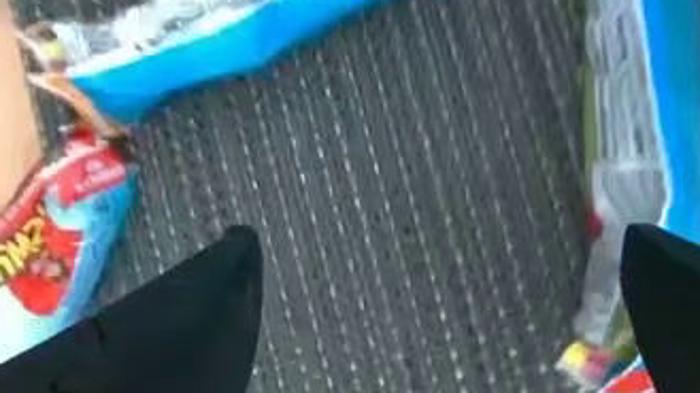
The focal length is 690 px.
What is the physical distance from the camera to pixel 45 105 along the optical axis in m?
0.22

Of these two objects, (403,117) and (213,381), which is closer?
(213,381)

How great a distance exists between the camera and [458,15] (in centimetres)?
18.1

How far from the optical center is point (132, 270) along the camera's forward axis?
0.705ft

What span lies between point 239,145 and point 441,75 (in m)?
0.06

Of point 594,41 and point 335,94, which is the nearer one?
point 594,41

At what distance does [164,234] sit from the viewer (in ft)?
0.69

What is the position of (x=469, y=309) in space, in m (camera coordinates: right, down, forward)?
(0.032, 0.029, 0.184)

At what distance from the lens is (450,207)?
0.18m

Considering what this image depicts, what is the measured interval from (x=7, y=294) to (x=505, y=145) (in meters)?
0.14

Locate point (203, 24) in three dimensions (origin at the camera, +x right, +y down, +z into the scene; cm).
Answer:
(-3.8, -4.5, 18.0)

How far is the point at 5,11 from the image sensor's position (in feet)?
0.74

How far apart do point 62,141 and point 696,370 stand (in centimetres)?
17.6

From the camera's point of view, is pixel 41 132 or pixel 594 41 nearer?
pixel 594 41

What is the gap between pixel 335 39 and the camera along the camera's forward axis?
0.19 meters

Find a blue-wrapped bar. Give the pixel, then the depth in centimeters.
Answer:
[635,105], 14.5 centimeters

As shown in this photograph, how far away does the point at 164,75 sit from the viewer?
18.6 cm

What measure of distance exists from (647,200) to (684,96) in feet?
0.08
